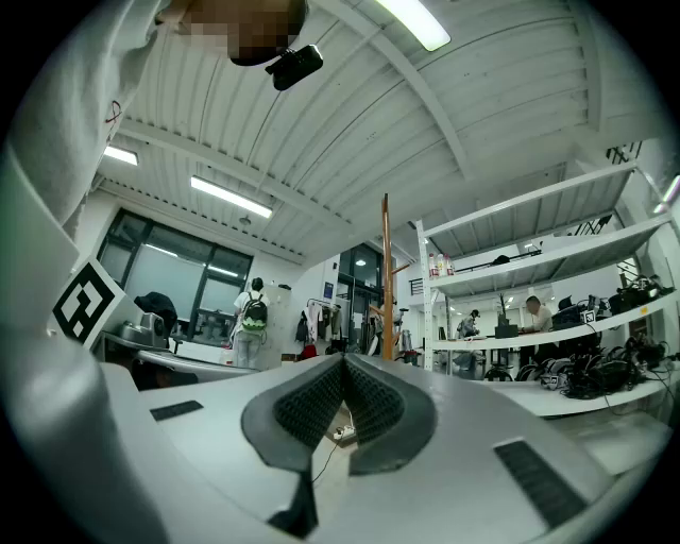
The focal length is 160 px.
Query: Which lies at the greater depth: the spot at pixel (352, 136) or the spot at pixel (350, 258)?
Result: spot at pixel (350, 258)
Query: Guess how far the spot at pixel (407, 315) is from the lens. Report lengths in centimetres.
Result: 731
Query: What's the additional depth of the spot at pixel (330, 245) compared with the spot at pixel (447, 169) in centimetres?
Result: 165
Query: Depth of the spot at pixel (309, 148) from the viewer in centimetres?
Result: 153
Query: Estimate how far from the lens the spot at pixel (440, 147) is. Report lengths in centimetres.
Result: 131
